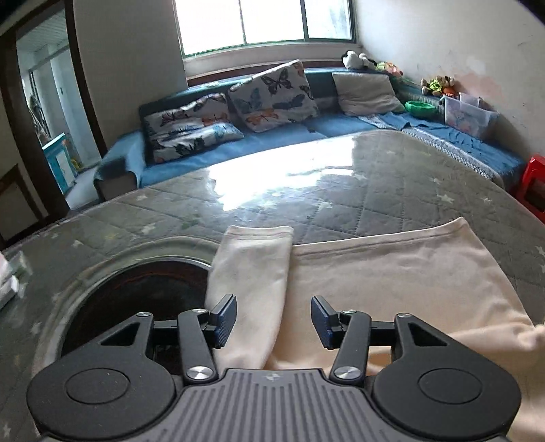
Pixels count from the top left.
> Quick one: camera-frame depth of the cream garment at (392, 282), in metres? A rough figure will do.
0.21 metres
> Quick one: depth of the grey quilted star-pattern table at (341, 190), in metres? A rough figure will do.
0.33 metres
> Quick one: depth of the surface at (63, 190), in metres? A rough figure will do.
2.14 metres
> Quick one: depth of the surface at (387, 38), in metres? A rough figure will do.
1.76 metres
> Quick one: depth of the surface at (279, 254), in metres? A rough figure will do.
0.24 metres
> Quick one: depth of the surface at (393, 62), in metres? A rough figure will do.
1.90 metres
